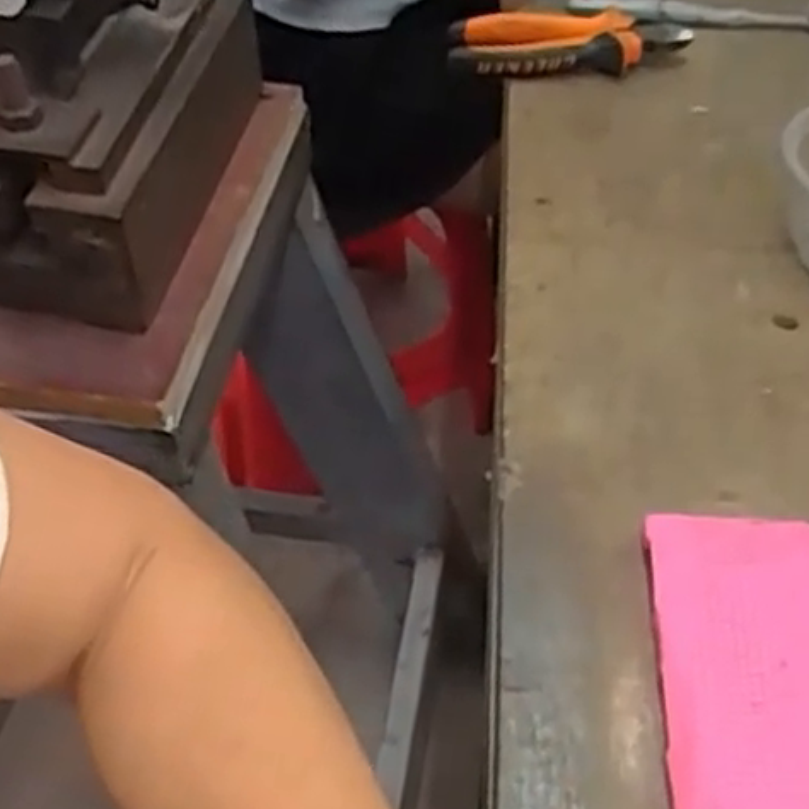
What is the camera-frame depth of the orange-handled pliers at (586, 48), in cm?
72.3
